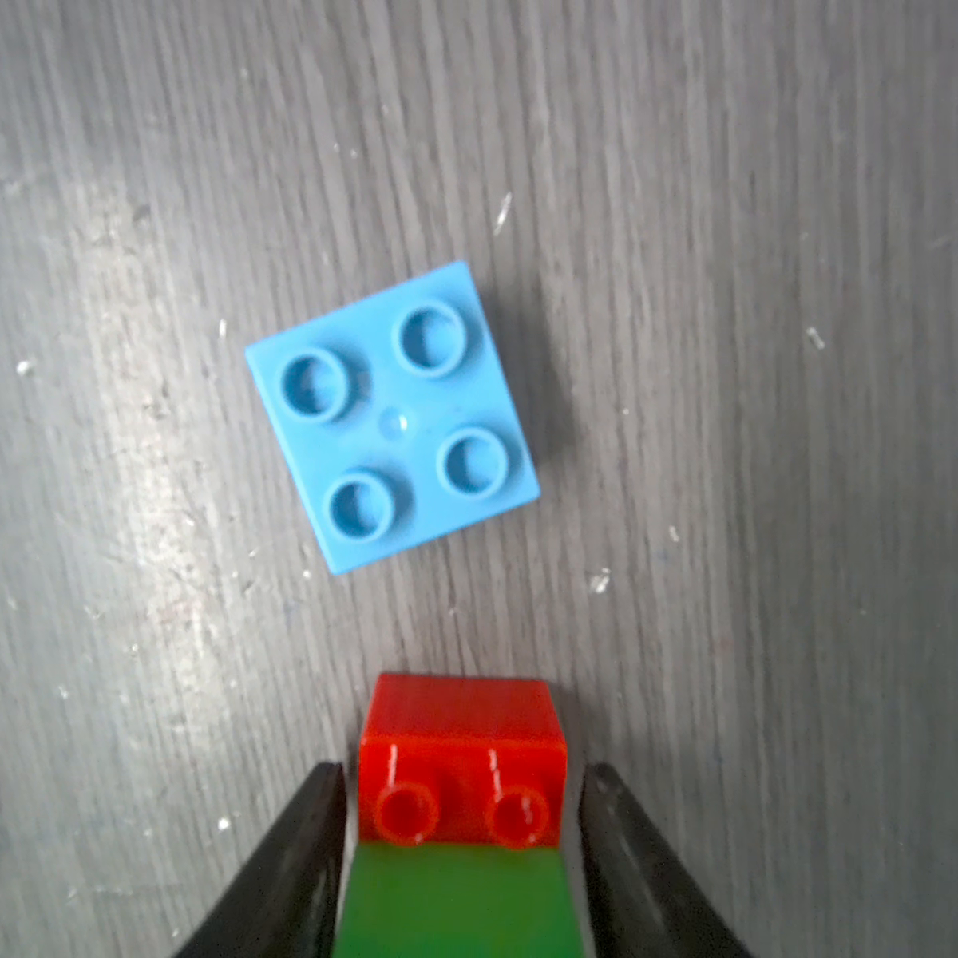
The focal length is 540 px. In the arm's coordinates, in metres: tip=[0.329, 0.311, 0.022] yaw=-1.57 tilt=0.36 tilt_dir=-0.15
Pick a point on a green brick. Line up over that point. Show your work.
Green brick: pixel (433, 900)
Going straight down, the gripper lands at: (486, 788)
Offset right in the image ≈ -0.008 m
Offset up in the image ≈ 0.001 m
Image right, in the arm's axes = (cos(yaw), sin(yaw)) = (cos(-1.57), sin(-1.57)) = (0.001, -1.000)
Image up, in the arm's axes = (-sin(yaw), cos(yaw)) = (1.000, 0.001)
Move = offset right × image right + offset up × image up = -0.008 × (0.001, -1.000) + 0.001 × (1.000, 0.001) = (0.001, 0.008) m
Goal = tip + move = (0.329, 0.311) + (0.001, 0.008) = (0.330, 0.319) m
Distance to move = √(0.001² + 0.008²) = 0.008 m
Lined up before the move (within 0.02 m)? 0.008 < 0.02, so yes
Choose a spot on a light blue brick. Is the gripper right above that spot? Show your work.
Light blue brick: pixel (385, 393)
Going straight down, the gripper lands at: (486, 788)
Offset right in the image ≈ -0.014 m
Offset up in the image ≈ 0.063 m
Image right, in the arm's axes = (cos(yaw), sin(yaw)) = (cos(-1.57), sin(-1.57)) = (0.001, -1.000)
Image up, in the arm's axes = (-sin(yaw), cos(yaw)) = (1.000, 0.001)
Move = offset right × image right + offset up × image up = -0.014 × (0.001, -1.000) + 0.063 × (1.000, 0.001) = (0.063, 0.014) m
Goal = tip + move = (0.329, 0.311) + (0.063, 0.014) = (0.392, 0.325) m
Distance to move = √(0.063² + 0.014²) = 0.065 m
Lined up (within 0.02 m)? 0.065 ≥ 0.02, so no
